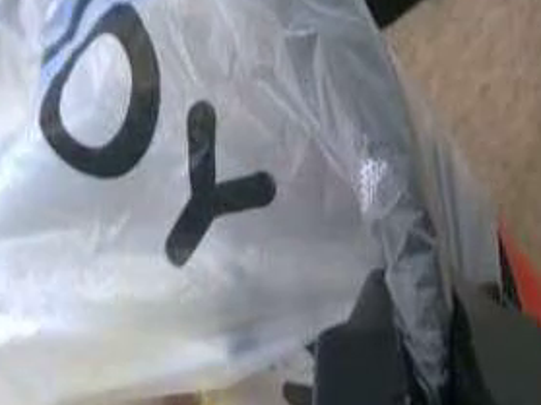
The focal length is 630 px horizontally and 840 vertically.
Of point [371, 227] and point [235, 307], the one farther from the camera is point [235, 307].
From point [282, 219] to point [431, 249] it is 3.3cm.
The camera depth at point [278, 4] is 12.6cm.
As far as I can tell, point [431, 249] is 11.3cm from the camera.
